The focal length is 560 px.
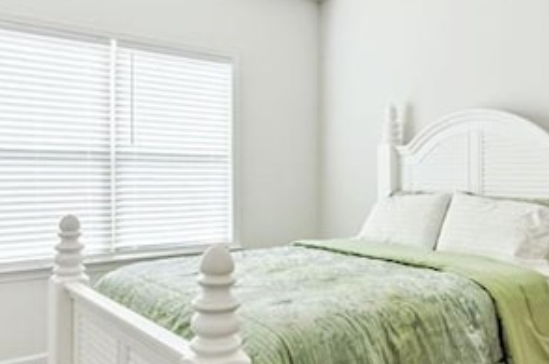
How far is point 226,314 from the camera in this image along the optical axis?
58.6 inches

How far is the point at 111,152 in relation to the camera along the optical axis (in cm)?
364

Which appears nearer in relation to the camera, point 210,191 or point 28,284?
point 28,284

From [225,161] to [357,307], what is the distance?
95.0 inches

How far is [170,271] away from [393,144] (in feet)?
6.21

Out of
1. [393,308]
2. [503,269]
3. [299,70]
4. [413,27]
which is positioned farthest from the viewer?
[299,70]

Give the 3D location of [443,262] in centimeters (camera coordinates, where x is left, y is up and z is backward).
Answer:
(-76, -36, -245)

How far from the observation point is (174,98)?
12.8ft

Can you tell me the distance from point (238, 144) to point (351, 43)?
117 centimetres

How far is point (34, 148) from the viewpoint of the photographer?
338 cm

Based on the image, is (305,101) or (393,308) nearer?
(393,308)

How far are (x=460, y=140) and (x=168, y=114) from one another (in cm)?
192

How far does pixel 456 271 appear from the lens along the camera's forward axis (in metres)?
2.30

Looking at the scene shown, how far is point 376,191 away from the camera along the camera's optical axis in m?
4.06

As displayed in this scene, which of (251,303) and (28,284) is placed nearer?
(251,303)

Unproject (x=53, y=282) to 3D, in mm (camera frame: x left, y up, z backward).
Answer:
(956, -441, -2593)

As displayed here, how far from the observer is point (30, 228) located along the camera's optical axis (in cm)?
337

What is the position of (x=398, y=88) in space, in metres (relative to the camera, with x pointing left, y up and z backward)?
(-0.88, 0.66, -3.88)

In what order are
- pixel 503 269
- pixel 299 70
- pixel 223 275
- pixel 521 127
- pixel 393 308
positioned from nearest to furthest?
pixel 223 275 → pixel 393 308 → pixel 503 269 → pixel 521 127 → pixel 299 70

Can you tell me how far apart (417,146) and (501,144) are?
25.6 inches

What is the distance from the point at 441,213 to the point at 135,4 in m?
2.31

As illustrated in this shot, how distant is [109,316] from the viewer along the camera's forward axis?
2.13 m

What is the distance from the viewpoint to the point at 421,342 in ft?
6.26
